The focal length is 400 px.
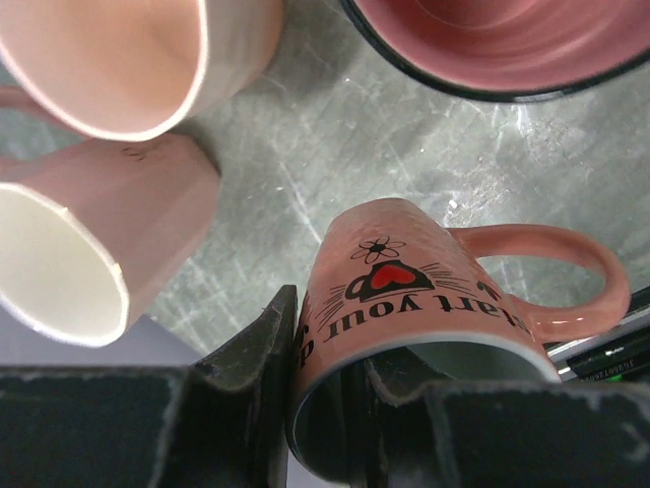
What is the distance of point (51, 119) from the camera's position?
19.6cm

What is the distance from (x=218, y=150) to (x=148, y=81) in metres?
0.064

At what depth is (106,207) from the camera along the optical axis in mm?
160

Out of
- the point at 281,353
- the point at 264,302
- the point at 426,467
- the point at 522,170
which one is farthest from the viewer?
the point at 264,302

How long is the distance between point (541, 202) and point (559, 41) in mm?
145

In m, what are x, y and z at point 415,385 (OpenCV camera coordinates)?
(0.016, 0.024, 0.068)

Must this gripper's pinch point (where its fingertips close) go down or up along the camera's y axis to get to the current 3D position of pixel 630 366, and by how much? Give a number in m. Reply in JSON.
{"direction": "down", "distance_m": 0.057}

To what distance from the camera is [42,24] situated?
0.152 metres

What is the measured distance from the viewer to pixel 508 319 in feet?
0.295

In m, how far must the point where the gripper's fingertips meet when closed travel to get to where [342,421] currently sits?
0.046

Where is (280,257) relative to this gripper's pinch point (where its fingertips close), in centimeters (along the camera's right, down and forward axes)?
(-3.1, -1.1, 12.9)

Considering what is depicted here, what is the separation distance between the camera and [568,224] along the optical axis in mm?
218

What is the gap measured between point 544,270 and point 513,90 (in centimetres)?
18.1

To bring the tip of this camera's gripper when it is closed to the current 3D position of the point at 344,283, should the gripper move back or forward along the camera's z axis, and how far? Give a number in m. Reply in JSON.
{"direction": "back", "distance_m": 0.043}

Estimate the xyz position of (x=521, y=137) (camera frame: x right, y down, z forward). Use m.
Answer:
(0.100, -0.055, 0.200)

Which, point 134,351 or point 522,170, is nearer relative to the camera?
point 522,170

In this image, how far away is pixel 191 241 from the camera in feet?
0.694

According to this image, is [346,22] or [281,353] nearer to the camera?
[281,353]

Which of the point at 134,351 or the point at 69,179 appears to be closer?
the point at 69,179

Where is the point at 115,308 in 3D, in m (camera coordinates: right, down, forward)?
(-0.095, 0.028, 0.179)

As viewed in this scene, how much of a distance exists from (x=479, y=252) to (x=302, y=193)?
13.5 centimetres

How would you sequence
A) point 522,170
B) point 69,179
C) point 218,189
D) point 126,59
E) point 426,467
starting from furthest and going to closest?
point 218,189 → point 522,170 → point 126,59 → point 69,179 → point 426,467

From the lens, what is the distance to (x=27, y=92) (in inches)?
7.35

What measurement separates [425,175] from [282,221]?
95 mm

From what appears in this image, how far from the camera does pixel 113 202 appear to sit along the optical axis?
0.163m

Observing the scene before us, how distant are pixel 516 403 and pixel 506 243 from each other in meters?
0.109

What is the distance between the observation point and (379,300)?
3.66 inches
